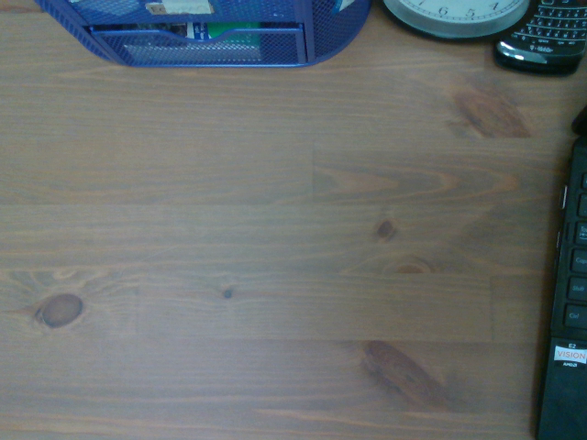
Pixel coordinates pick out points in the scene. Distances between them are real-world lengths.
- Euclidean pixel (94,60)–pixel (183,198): 136 millimeters
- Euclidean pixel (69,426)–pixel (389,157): 311 millimeters
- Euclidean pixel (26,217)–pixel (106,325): 106 millimeters
